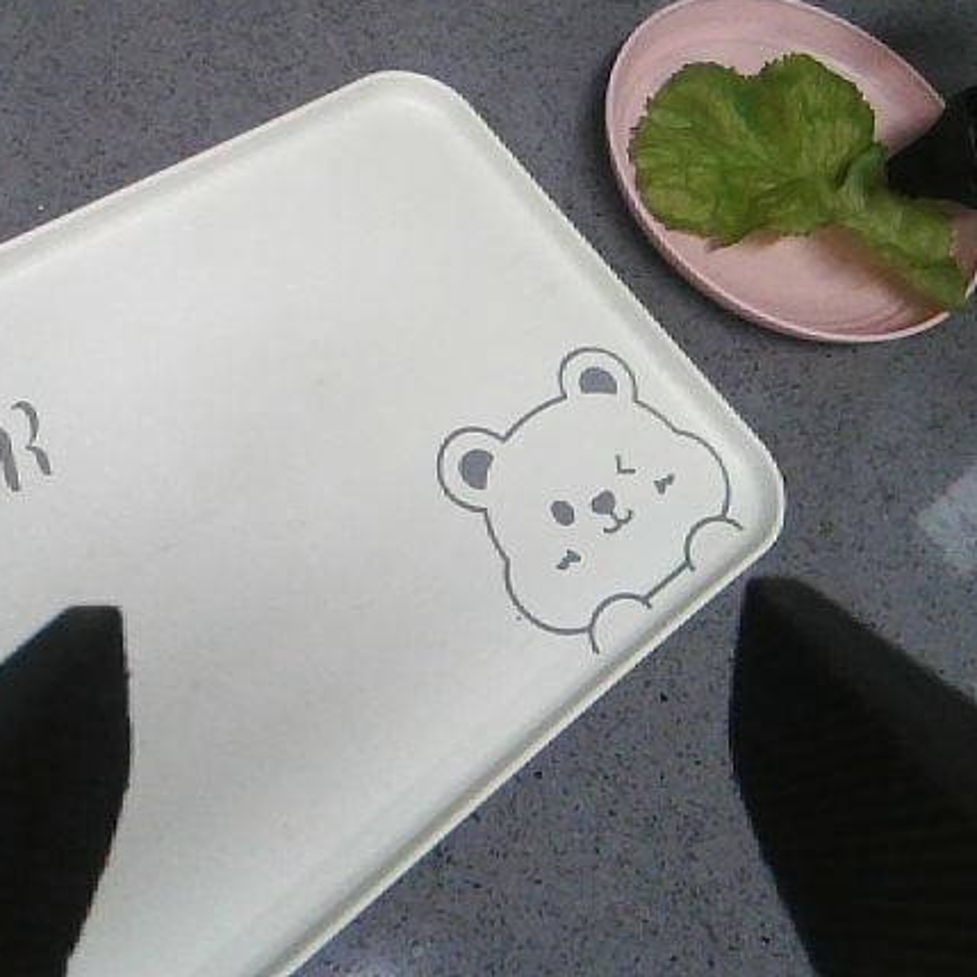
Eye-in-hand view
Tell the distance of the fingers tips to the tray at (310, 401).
Roughly 325 millimetres

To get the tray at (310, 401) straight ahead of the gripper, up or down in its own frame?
Down

